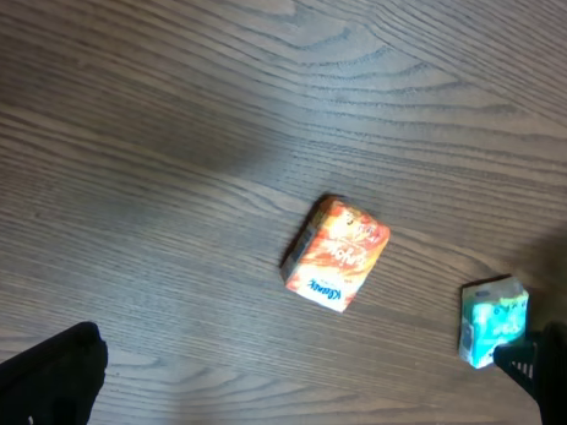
<question>Someone behind the camera is looking at the orange packet located at column 342, row 240. Which way should they turn their head to see the green packet located at column 495, row 301, left or right?</question>
<answer>right</answer>
<question>Which side of the orange packet located at column 342, row 240 is the green packet located at column 495, row 301 on, right or left?</question>
<answer>right</answer>
